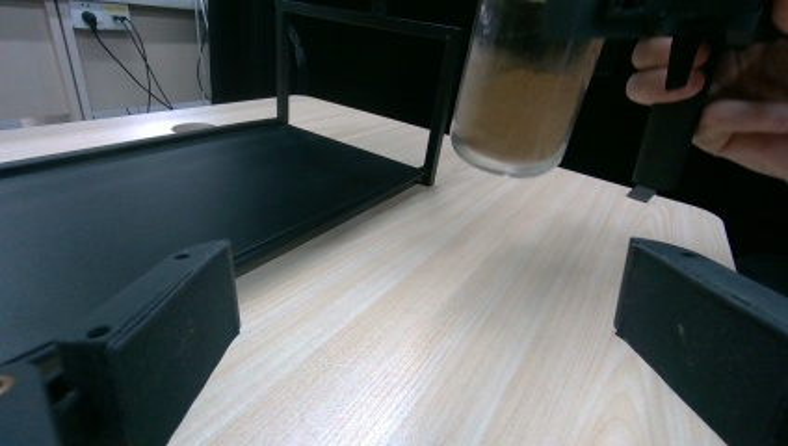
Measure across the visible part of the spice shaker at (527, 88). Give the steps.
Real size ≈ 5.4 cm
Edge pixels: (462, 72), (580, 101)
Apparent size = sqrt((580 - 462)^2 + (101 - 72)^2) = 122 px
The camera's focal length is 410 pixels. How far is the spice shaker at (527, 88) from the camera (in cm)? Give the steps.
Depth = focal length * real size / apparent size = 410 * 5.4 / 122 = 18.1 cm
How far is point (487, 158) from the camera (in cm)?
18.9
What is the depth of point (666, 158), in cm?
25.3
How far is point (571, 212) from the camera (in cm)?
35.5
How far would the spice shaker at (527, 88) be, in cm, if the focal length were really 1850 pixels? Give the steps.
Depth = focal length * real size / apparent size = 1850 * 5.4 / 122 = 81.9 cm
